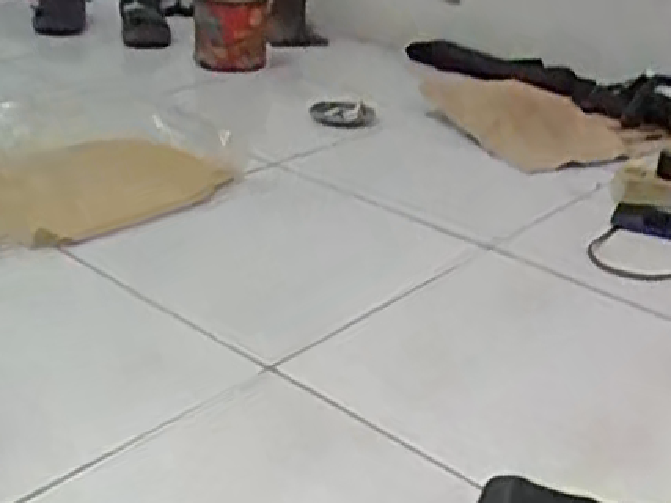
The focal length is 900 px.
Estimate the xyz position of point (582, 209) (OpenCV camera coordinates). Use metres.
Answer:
(0.356, -0.060, 1.284)

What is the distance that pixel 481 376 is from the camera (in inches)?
37.44

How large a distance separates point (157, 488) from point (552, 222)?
0.708 m

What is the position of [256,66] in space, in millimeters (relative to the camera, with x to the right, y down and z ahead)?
(-159, -375, 1833)

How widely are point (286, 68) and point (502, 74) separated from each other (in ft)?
1.555

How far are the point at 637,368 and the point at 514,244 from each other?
240 mm

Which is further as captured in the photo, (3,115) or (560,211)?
(560,211)

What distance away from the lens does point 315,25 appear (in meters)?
2.122

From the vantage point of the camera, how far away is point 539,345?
3.259 ft

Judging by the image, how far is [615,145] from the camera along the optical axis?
4.903 feet

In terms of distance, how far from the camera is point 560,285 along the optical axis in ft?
3.546

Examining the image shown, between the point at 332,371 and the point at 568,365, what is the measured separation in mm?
266

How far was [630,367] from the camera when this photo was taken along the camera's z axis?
0.984 m

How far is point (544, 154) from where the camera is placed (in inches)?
58.25

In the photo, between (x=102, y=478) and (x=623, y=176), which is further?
(x=623, y=176)

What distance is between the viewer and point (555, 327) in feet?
3.340

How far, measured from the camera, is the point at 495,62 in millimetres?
1882

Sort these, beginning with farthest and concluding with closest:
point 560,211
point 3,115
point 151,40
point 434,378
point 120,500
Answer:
point 151,40, point 560,211, point 3,115, point 434,378, point 120,500

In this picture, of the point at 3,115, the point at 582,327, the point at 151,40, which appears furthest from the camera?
the point at 151,40

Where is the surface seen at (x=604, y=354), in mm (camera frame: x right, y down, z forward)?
(300, 115, 993)

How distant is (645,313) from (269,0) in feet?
4.044

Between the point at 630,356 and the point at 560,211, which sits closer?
the point at 630,356

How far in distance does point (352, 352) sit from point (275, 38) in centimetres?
114.6
